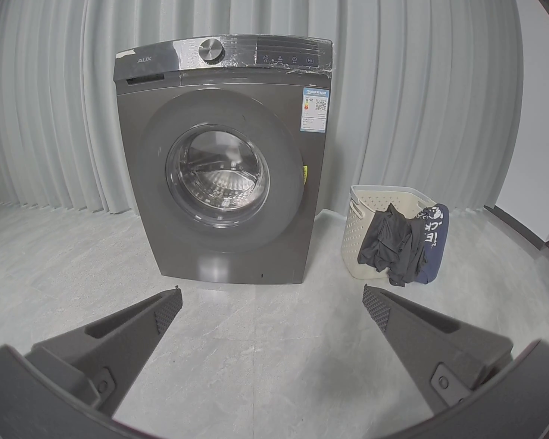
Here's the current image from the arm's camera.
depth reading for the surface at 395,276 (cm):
72.9
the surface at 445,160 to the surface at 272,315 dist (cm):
152.3
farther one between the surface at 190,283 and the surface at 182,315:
surface at 190,283
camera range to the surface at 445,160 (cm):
109.7
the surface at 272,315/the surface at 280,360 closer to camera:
surface at 280,360
